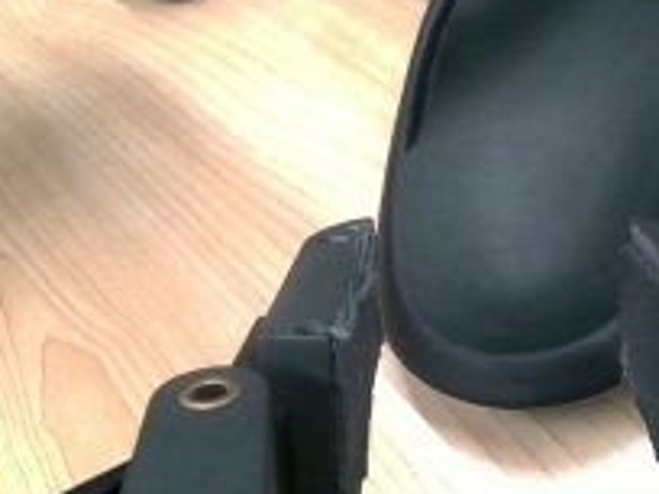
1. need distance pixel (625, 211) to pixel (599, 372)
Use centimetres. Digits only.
3.9
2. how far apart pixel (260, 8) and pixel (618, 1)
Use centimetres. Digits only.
18.8
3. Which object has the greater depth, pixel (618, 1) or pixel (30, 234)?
pixel (30, 234)
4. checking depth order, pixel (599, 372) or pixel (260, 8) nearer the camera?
pixel (599, 372)
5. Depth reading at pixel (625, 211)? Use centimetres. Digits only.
15.6
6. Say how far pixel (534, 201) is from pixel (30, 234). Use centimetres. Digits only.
20.5
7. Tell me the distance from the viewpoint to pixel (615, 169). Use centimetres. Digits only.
16.2
